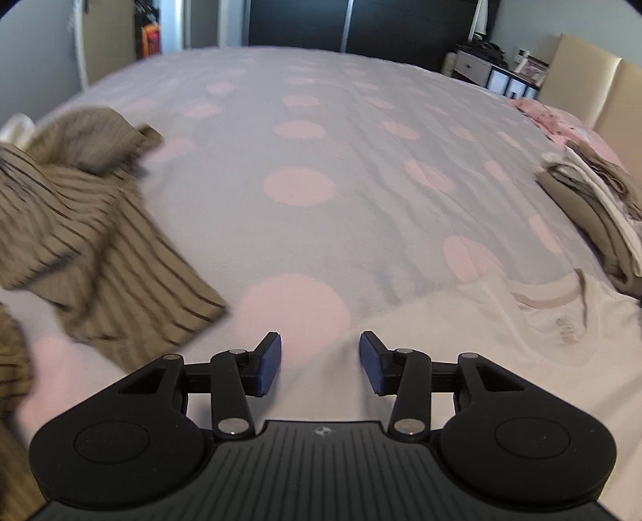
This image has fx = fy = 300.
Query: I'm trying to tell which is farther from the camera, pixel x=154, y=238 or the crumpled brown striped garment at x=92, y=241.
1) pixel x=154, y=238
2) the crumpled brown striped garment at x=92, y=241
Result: 1
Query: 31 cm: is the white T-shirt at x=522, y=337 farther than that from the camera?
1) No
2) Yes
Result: 1
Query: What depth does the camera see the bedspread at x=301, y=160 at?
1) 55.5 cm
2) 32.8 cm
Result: 2
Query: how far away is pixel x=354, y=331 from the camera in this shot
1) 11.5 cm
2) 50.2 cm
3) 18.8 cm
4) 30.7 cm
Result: 3
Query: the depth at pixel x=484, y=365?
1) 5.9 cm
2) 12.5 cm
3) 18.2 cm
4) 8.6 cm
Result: 4
